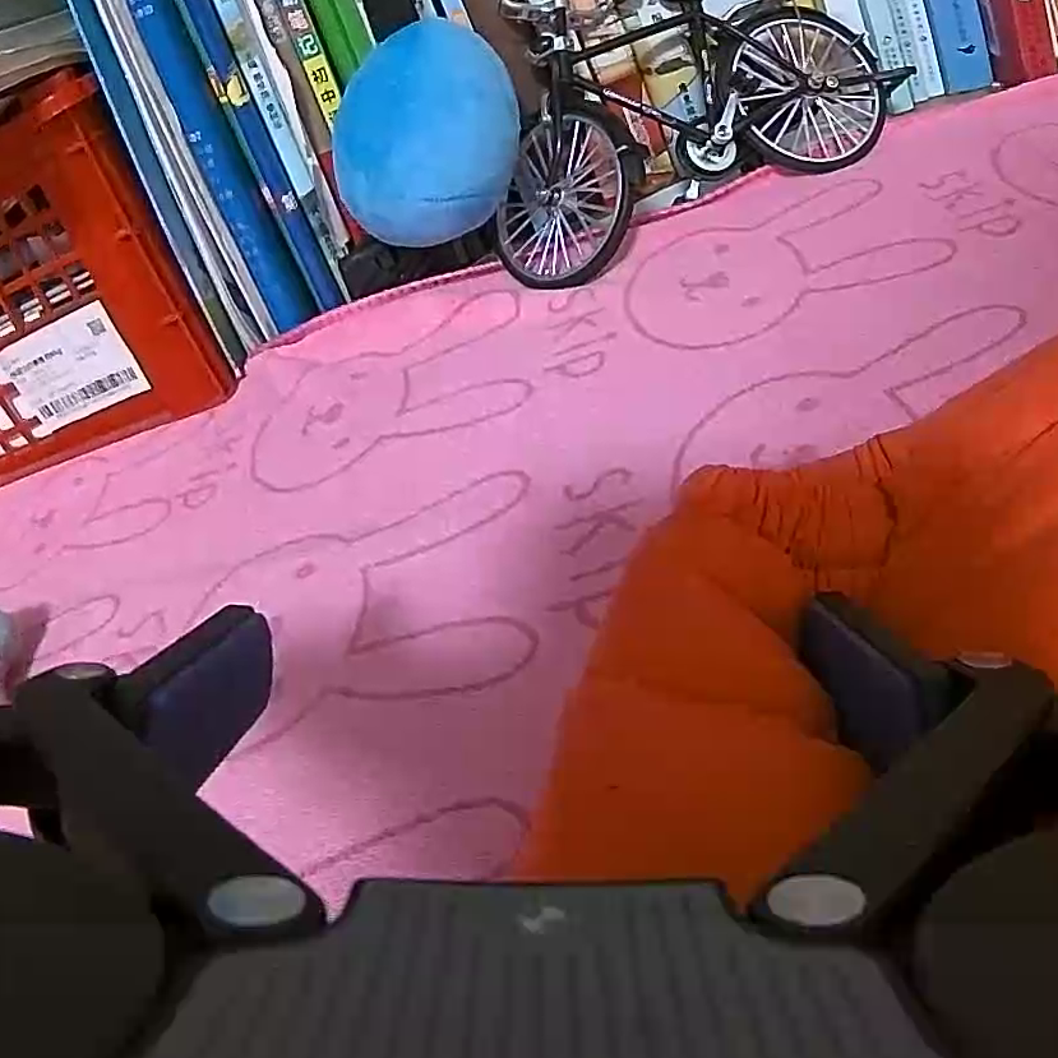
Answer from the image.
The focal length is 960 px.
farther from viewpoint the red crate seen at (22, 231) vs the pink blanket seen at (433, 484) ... red crate
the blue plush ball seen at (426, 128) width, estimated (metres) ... 0.060
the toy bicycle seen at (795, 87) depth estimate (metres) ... 0.331
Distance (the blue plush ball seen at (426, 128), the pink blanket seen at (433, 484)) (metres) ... 0.117
